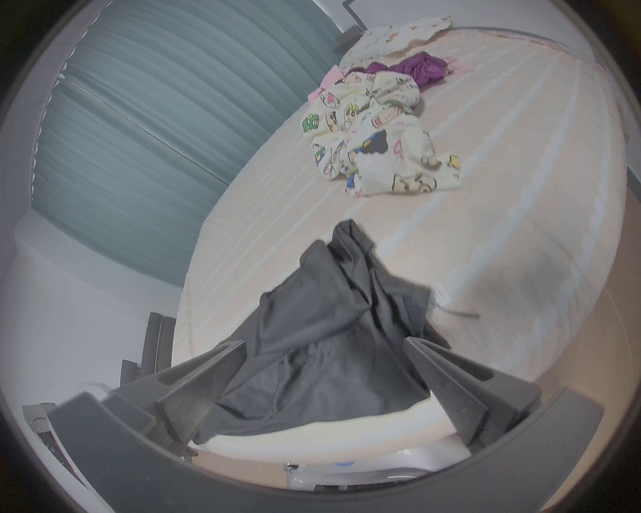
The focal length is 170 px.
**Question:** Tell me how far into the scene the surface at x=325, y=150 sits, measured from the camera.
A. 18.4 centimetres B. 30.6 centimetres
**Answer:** B

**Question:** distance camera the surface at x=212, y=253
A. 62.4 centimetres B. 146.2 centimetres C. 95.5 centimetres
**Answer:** A

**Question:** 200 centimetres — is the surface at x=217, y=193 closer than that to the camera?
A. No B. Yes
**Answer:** B

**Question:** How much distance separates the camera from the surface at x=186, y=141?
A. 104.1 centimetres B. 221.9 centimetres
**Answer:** A

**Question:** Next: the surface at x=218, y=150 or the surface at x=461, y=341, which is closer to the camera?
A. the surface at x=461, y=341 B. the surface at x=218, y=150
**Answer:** A

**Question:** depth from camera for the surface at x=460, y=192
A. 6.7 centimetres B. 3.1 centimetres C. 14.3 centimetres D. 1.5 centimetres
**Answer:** C

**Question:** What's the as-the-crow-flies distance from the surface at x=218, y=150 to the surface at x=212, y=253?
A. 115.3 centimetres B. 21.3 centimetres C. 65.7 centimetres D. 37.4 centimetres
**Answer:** A

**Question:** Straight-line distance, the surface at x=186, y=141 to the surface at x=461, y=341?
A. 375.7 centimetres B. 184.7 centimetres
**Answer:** B

